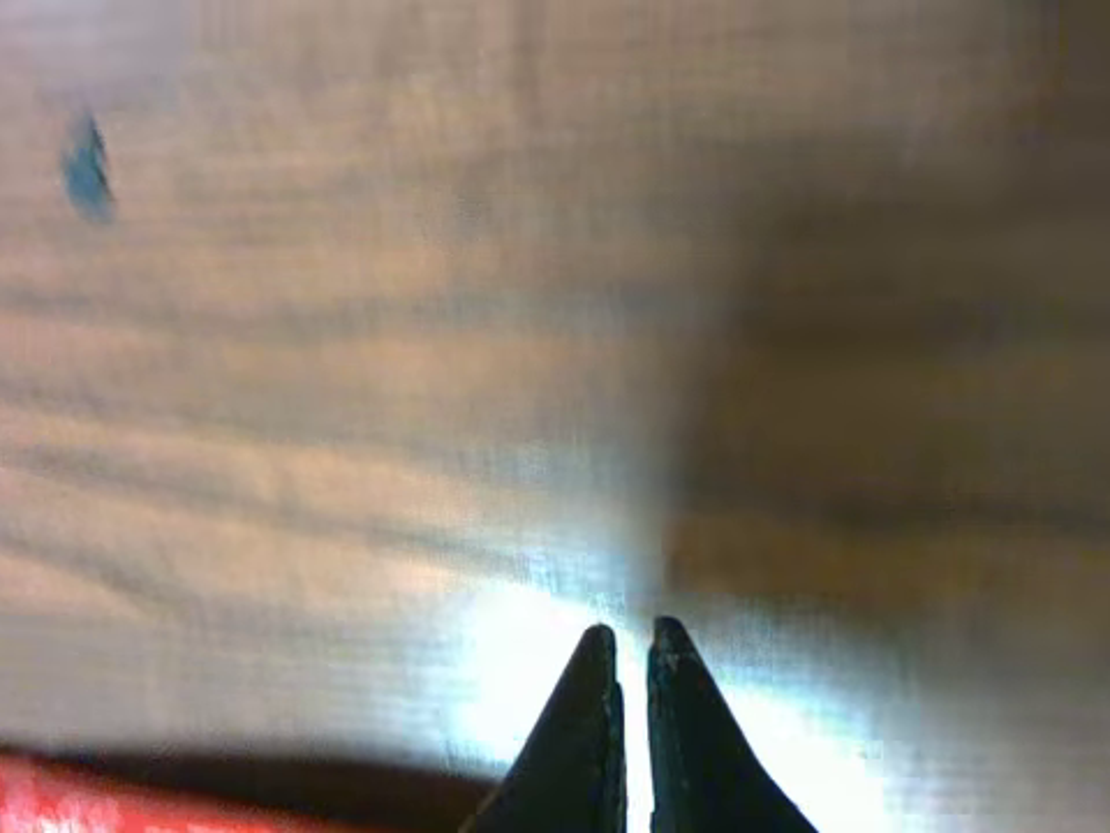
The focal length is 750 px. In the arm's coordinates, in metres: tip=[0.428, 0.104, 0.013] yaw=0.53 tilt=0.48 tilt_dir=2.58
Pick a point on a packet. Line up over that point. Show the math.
Packet: at (93, 785)
Spot straight below the gripper: (651, 635)
Offset right in the image ≈ -0.110 m
Offset up in the image ≈ -0.039 m
Image right, in the arm's axes = (cos(yaw), sin(yaw)) = (cos(0.53), sin(0.53)) = (0.863, 0.506)
Image up, in the arm's axes = (-sin(yaw), cos(yaw)) = (-0.506, 0.863)
Move = offset right × image right + offset up × image up = -0.110 × (0.863, 0.506) + (-0.039) × (-0.506, 0.863) = (-0.075, -0.089) m
Target = tip + move = (0.428, 0.104) + (-0.075, -0.089) = (0.353, 0.015) m
Length of the move = √((-0.075)² + (-0.089)²) = 0.116 m
Lined up already (within 0.02 m)? 0.116 ≥ 0.02, so no
